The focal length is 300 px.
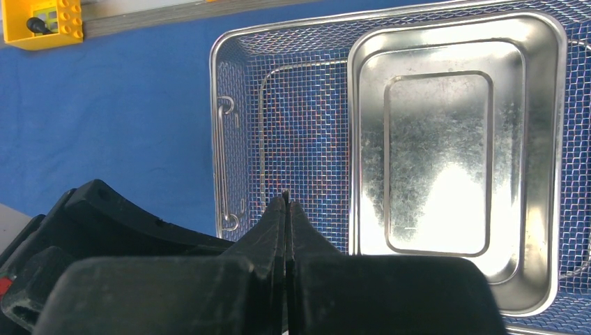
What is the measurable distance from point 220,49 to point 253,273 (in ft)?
0.889

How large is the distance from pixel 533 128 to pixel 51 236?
34.0cm

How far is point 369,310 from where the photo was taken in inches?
1.20

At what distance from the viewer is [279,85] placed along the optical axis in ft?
1.073

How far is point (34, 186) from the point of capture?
0.439 m

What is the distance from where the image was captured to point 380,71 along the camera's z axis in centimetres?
29.5

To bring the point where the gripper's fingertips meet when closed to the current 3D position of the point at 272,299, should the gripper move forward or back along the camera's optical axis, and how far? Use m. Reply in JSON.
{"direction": "back", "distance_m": 0.098}

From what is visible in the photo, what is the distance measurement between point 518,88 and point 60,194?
56.5 centimetres

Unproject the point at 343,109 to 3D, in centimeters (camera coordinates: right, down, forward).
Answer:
(5.3, -6.4, 31.3)

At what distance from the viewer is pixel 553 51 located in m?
0.227

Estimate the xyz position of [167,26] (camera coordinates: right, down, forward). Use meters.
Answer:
(-0.150, -0.174, 0.361)

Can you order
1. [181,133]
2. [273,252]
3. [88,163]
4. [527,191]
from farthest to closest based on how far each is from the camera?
[88,163], [181,133], [527,191], [273,252]

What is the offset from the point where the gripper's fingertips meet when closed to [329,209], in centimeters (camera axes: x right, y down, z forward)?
(4.3, 2.2, 17.3)

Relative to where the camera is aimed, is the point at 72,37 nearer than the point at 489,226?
No

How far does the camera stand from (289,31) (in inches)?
10.43

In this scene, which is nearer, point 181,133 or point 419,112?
point 419,112

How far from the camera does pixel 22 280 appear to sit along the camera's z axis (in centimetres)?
9.8

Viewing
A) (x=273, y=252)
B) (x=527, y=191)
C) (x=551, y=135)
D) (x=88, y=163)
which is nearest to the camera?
(x=273, y=252)

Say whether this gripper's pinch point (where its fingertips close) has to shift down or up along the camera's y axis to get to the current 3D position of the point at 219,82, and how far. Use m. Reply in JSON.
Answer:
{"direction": "up", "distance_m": 0.101}

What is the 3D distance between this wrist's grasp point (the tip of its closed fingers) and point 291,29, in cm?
17.9

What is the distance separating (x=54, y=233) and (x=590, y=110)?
1.264 feet

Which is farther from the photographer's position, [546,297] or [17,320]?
[546,297]

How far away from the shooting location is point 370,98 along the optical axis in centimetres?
30.0

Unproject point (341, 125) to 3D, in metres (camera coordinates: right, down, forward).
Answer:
(0.051, -0.047, 0.312)

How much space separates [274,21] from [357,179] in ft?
0.631

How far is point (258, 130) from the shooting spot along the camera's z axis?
0.337 m

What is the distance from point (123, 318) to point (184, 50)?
14.95 inches
